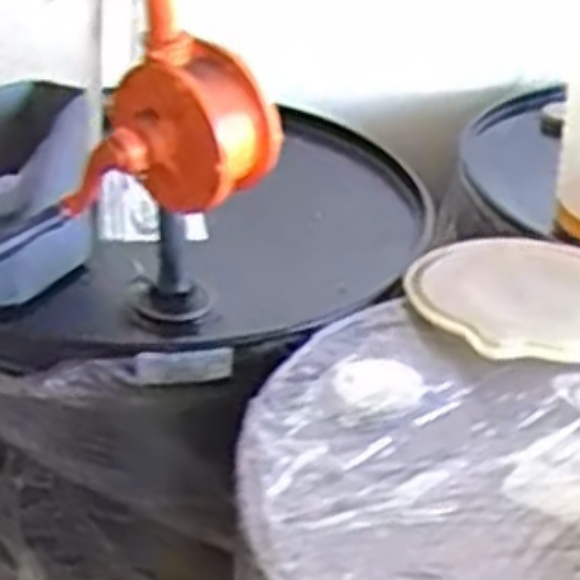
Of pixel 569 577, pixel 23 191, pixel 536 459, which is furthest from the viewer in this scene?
pixel 23 191

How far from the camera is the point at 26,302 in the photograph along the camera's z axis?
976 mm

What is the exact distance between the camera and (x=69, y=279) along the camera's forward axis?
99.3 centimetres

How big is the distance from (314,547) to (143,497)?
271 mm

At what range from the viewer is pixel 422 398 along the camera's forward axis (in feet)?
2.854

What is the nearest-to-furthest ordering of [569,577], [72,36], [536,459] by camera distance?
[569,577] → [536,459] → [72,36]

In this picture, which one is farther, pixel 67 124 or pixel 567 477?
pixel 67 124

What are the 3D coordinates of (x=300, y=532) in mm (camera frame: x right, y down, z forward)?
(6, 153, 746)

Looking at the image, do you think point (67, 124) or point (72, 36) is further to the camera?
point (72, 36)

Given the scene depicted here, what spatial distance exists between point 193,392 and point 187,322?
5.7 centimetres

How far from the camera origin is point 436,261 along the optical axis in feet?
3.372

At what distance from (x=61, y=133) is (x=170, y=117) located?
14.9 cm

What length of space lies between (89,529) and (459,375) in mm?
343

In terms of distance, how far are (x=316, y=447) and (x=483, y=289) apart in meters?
0.243

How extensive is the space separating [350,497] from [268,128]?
262 mm

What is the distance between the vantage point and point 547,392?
89.4 cm

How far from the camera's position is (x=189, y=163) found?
837 millimetres

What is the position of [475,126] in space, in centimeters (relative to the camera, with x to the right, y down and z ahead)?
(21.1, -18.6, 134.3)

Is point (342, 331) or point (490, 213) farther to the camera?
point (490, 213)

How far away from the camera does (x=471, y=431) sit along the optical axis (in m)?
0.844

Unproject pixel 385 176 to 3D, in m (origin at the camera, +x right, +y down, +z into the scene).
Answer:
(0.096, -0.115, 1.190)

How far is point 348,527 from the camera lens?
2.468ft

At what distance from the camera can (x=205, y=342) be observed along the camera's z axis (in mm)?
914
